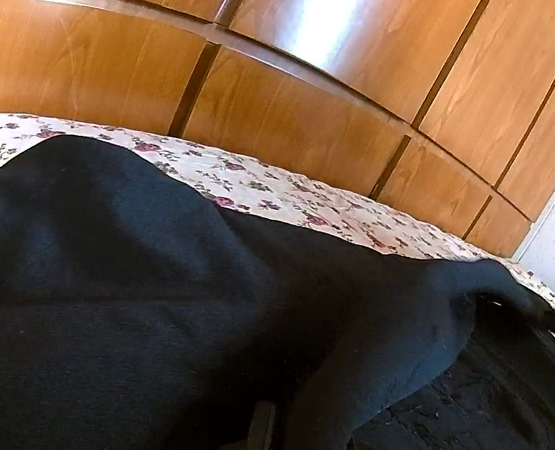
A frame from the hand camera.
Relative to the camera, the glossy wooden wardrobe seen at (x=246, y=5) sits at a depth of 43.4 centimeters.
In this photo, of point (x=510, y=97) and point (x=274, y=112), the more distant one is point (x=510, y=97).
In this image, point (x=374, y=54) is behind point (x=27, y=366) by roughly 44.6 centimeters.
